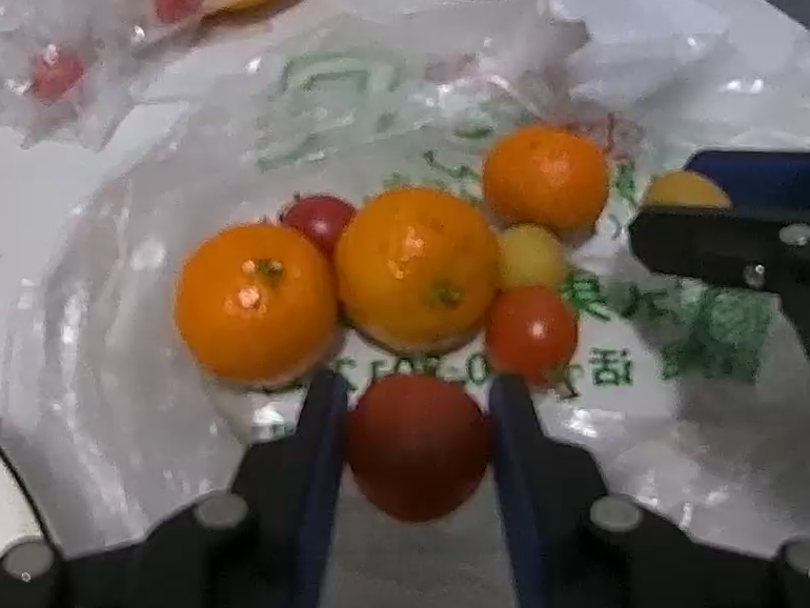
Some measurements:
Between the printed plastic bag and the oranges, the one that comes first in depth is the oranges.
Seen from the camera, the dark red tomato lies at a depth of 10.6 centimeters.
The physical width of one of the oranges comes out to 4.3 centimeters.
